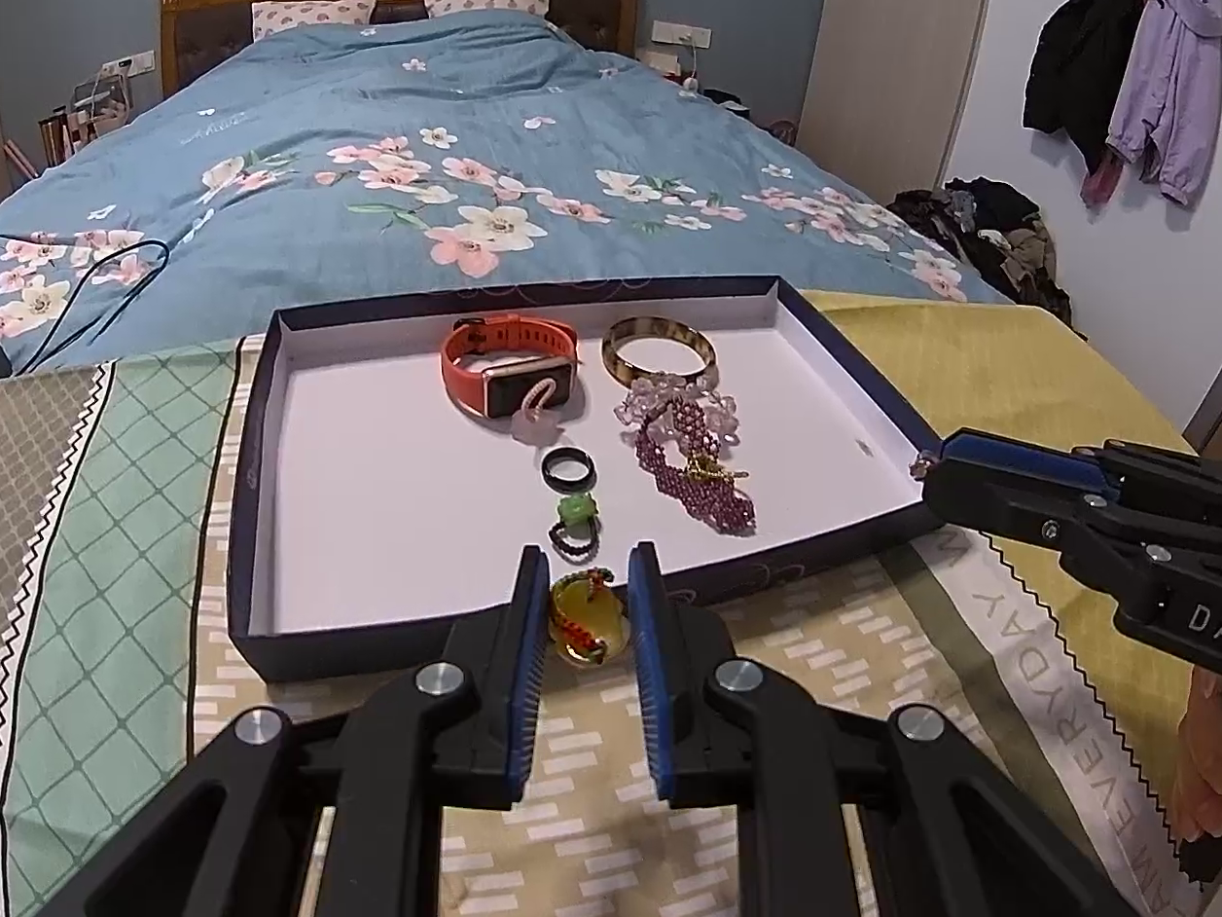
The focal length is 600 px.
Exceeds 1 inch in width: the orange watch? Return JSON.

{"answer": true}

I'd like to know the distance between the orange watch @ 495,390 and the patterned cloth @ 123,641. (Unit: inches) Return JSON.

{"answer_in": 7.4}

